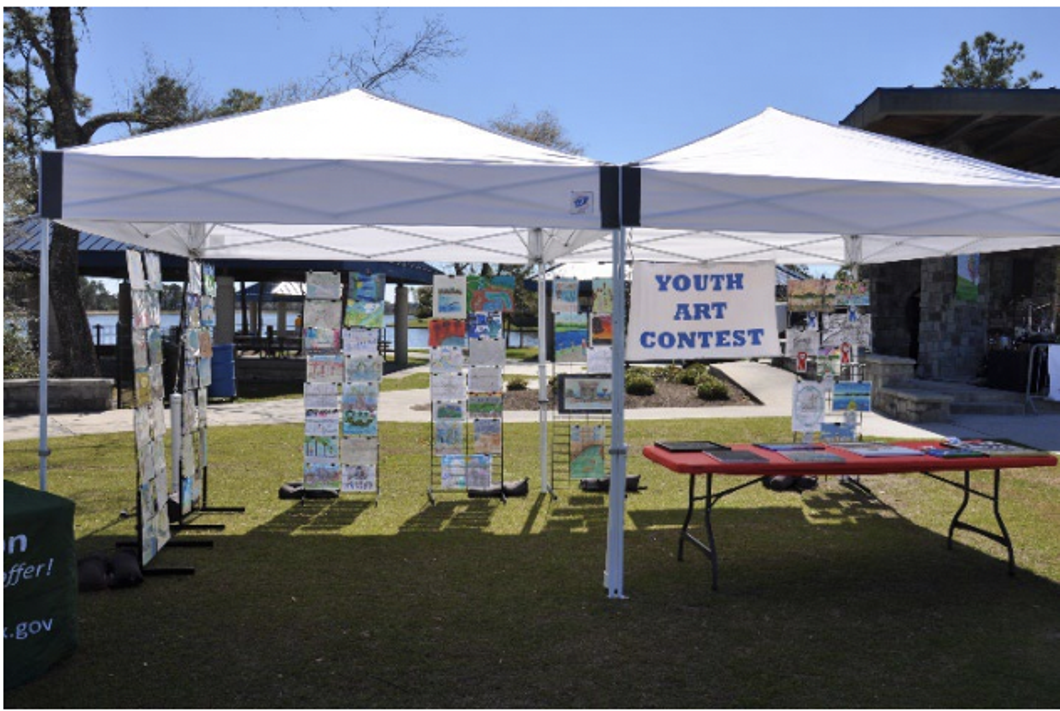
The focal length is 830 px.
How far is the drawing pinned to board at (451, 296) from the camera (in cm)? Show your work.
Edges: (449, 275), (449, 318)
Actual span ~ 34.3 cm
Span in pixels = 318 - 275 = 43 px
Depth = focal length * actual span / span in pixels = 830 * 34.3 / 43 = 662.1 cm
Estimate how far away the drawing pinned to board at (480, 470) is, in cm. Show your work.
Edges: (479, 454), (479, 490)
Actual span ~ 30.3 cm
Span in pixels = 490 - 454 = 36 px
Depth = focal length * actual span / span in pixels = 830 * 30.3 / 36 = 698.6 cm
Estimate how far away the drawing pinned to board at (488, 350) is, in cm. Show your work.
Edges: (467, 352), (505, 352)
Actual span ~ 30.0 cm
Span in pixels = 505 - 467 = 38 px
Depth = focal length * actual span / span in pixels = 830 * 30.0 / 38 = 655.3 cm
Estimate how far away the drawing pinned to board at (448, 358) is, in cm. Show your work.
Edges: (429, 360), (464, 360)
Actual span ~ 27.7 cm
Span in pixels = 464 - 429 = 35 px
Depth = focal length * actual span / span in pixels = 830 * 27.7 / 35 = 656.9 cm
